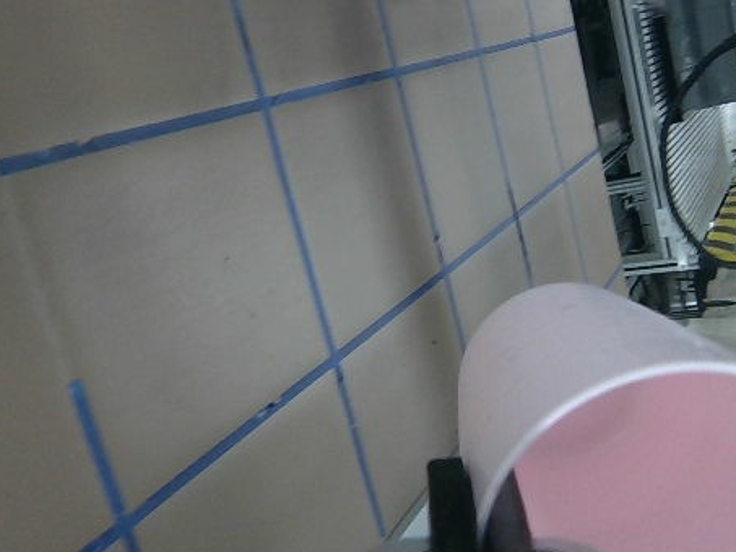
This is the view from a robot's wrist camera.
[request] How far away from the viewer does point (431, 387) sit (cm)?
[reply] 93.5 centimeters
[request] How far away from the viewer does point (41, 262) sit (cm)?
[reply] 53.3 centimeters
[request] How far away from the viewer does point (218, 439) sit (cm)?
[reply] 65.1 centimeters
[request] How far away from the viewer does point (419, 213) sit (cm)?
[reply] 94.5 centimeters
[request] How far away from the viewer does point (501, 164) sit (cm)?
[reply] 115.9 centimeters
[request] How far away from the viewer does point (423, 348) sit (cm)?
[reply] 93.0 centimeters
